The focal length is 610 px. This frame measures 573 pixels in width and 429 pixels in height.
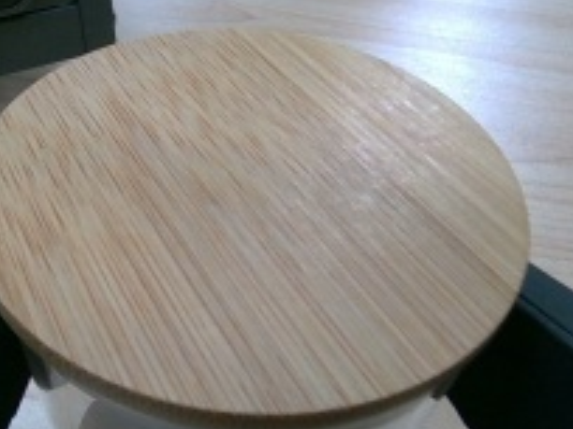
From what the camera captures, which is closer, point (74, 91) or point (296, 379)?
point (296, 379)

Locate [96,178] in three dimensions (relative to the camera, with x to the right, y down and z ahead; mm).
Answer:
(-23, -4, 71)

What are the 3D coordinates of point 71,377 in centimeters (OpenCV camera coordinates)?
(-2.1, 1.6, 5.7)

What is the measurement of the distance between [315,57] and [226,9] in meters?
0.193

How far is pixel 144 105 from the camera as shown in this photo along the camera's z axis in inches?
3.24

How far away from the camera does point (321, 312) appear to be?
6.2 centimetres

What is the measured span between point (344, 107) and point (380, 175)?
0.044 ft

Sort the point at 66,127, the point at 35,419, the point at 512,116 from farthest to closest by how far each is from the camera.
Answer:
the point at 512,116 → the point at 35,419 → the point at 66,127

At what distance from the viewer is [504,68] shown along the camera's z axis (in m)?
0.254

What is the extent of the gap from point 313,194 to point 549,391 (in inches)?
1.40

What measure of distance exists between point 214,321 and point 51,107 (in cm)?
4.1

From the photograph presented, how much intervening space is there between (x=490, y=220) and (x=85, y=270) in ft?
0.151

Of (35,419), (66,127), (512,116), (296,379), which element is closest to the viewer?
(296,379)

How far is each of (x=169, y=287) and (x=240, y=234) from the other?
11 millimetres

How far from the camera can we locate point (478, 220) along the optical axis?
0.244 ft

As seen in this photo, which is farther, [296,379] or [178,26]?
[178,26]

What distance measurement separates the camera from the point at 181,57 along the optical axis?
92 mm

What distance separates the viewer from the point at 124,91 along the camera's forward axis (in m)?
0.084

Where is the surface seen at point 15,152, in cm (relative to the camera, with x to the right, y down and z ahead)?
(-3.4, -0.8, 7.3)

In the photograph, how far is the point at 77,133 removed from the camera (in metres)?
0.077

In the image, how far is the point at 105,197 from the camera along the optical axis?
0.227ft

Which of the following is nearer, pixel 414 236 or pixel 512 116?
pixel 414 236

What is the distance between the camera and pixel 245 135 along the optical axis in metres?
0.080
